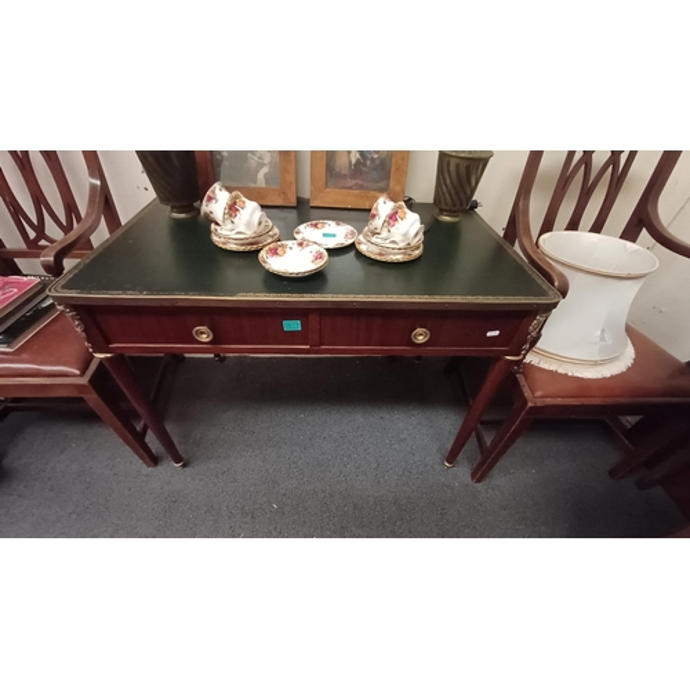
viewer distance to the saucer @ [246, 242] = 924 millimeters
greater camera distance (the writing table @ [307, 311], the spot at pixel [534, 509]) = the spot at pixel [534, 509]
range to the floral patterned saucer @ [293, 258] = 897 millimeters
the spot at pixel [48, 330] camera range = 1018 millimeters
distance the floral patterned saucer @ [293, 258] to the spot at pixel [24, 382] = 691 millimeters
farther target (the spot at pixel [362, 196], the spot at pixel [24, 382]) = the spot at pixel [362, 196]
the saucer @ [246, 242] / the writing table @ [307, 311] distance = 240 millimeters
